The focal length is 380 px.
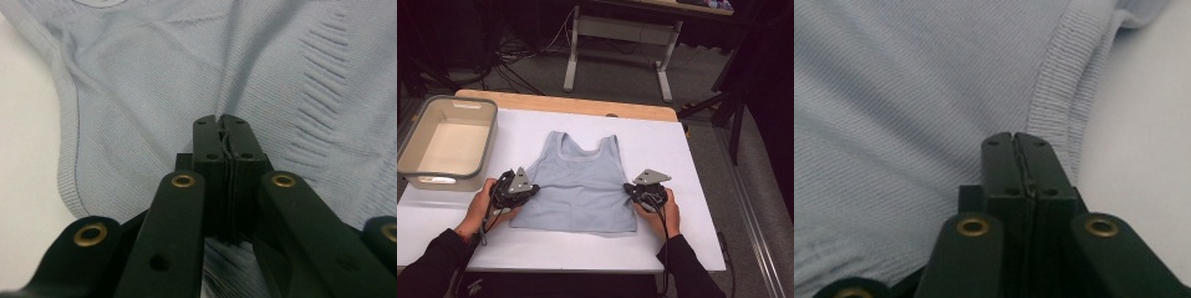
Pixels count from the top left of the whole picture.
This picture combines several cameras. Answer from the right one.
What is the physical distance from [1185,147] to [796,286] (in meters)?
0.131

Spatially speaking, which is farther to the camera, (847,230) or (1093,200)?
(1093,200)

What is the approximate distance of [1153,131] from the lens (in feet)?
0.467

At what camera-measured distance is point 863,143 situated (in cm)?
10.3

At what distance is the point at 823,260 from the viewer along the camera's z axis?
0.085 metres

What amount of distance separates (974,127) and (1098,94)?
2.24 inches

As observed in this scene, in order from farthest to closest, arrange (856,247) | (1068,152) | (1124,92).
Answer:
(1124,92)
(1068,152)
(856,247)

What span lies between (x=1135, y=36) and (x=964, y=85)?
0.087 meters

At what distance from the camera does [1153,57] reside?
0.162m

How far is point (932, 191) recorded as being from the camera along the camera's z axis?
0.100 metres

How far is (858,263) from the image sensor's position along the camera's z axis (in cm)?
8.7

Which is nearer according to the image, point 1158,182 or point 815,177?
point 815,177

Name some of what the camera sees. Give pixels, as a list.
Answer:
- ribbed side hem (1061, 78)

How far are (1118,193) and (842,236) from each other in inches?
3.34

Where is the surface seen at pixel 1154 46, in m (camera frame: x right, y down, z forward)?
(0.070, -0.044, 0.166)

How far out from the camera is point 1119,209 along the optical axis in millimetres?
124

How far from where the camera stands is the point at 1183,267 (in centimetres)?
11.8

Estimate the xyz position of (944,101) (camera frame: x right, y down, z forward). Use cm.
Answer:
(-1.5, -1.5, 11.8)
